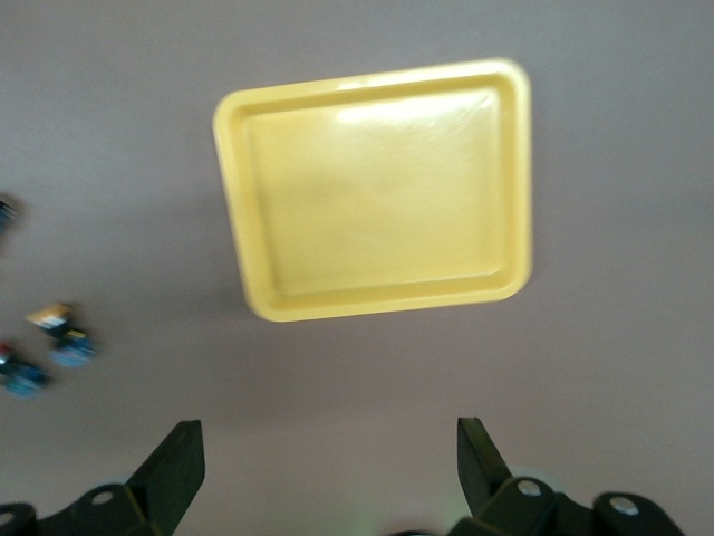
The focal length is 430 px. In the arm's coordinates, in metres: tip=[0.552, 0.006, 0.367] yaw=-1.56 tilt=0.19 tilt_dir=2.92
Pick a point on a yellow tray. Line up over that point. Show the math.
Yellow tray: at (377, 189)
Spot straight below the gripper: (360, 229)
Gap right in the image ≈ 0.021 m
Gap up in the image ≈ 0.047 m
Image right, in the arm's axes = (cos(yaw), sin(yaw)) = (cos(-1.56), sin(-1.56)) = (0.011, -1.000)
Image up, in the arm's axes = (-sin(yaw), cos(yaw)) = (1.000, 0.011)
Move = gap right · image right + gap up · image up = 0.021 · (0.011, -1.000) + 0.047 · (1.000, 0.011) = (0.047, -0.020) m
Target = tip + move = (0.552, 0.006) + (0.047, -0.020) = (0.599, -0.014) m
Distance to move = √(0.047² + (-0.020)²) = 0.051 m
Lined up before moving (within 0.02 m)? 0.051 ≥ 0.02, so no
